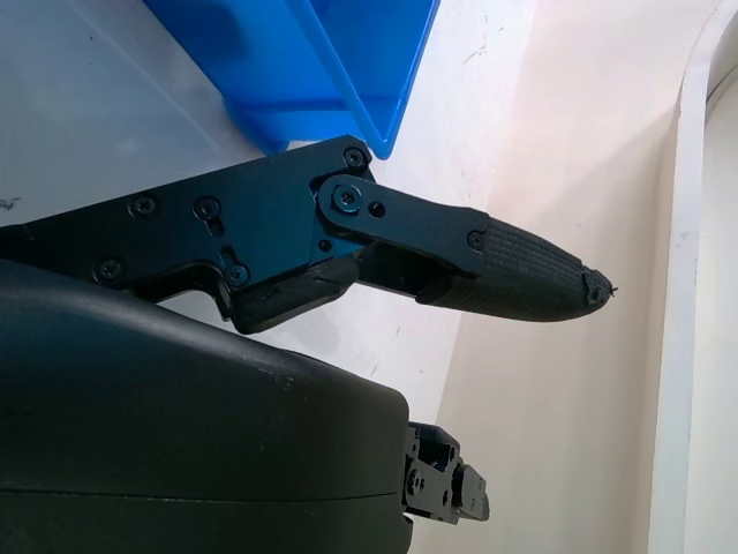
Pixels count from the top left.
Query: How far is the tray at 336,69 from me, looking through this camera, in millimetres? Leave out the unit.
Result: 168
Query: Point 100,115 is how far from the camera, in millimetres? Leave out the unit.
Result: 169
Query: How far is point 242,76 from me, looking through this camera, in millimetres? Leave out the unit.
Result: 195
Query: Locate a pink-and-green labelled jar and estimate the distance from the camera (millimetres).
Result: not visible
